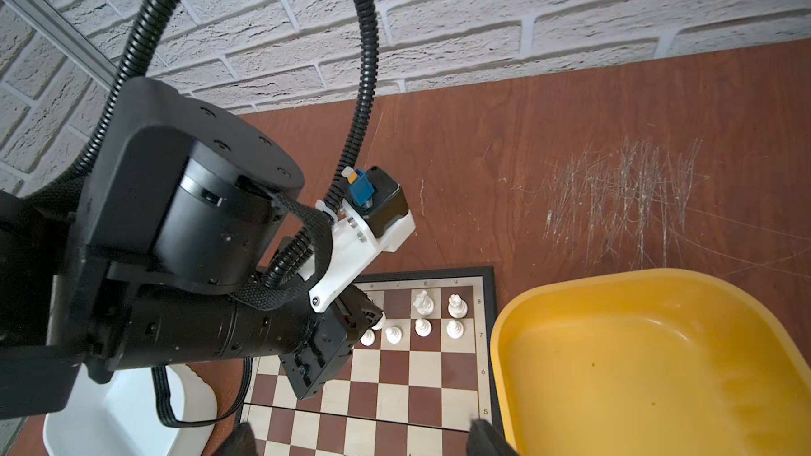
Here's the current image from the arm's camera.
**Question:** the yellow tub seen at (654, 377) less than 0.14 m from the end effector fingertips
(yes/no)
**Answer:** no

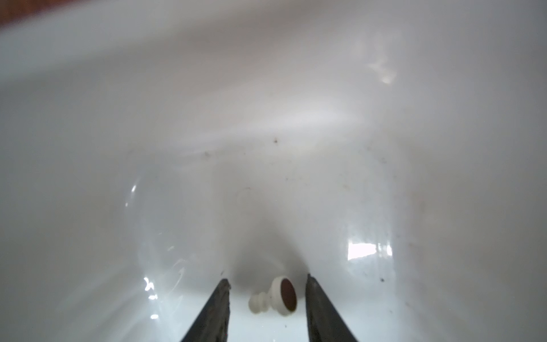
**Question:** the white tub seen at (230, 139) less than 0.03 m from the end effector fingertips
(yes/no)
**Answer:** no

